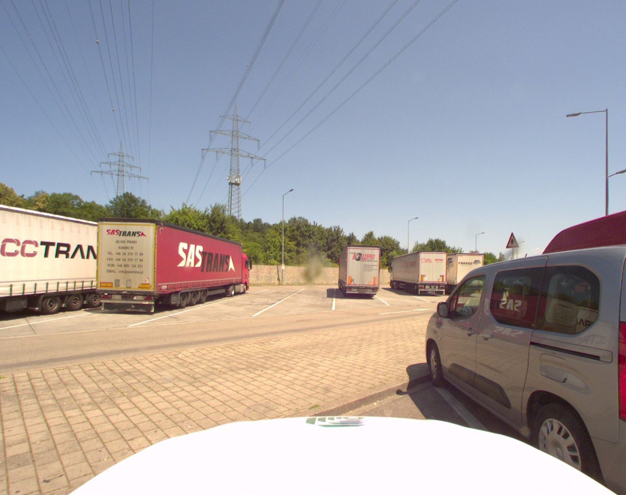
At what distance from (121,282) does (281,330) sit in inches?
342

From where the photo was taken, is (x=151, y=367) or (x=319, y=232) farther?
(x=319, y=232)

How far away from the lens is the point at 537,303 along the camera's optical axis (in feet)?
9.03

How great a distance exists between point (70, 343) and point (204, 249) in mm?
12203

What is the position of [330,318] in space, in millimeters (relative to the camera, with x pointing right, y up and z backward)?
(739, -2839, -14258)

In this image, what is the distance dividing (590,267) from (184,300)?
1841 cm

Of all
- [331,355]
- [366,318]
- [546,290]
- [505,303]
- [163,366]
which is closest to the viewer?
[546,290]

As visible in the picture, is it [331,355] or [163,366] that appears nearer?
[163,366]

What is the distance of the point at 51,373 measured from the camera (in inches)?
211

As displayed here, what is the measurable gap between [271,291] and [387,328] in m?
25.0

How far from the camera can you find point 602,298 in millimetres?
2122

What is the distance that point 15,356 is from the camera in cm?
745

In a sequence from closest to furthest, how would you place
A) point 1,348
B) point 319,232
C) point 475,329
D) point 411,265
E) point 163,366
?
point 475,329 < point 163,366 < point 1,348 < point 411,265 < point 319,232

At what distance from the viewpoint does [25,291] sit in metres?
13.8

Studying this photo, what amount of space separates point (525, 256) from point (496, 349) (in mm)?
873

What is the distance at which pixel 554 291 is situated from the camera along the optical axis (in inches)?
112

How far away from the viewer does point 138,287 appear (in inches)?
606

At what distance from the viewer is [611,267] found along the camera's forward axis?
2.15m

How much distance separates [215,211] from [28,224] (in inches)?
1322

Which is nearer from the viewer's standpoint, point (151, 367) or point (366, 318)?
point (151, 367)

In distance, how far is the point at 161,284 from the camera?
15878mm

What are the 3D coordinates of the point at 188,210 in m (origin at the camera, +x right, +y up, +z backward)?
(-16.01, 4.64, -47.49)

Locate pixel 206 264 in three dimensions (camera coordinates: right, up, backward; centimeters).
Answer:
(-612, -104, -2105)
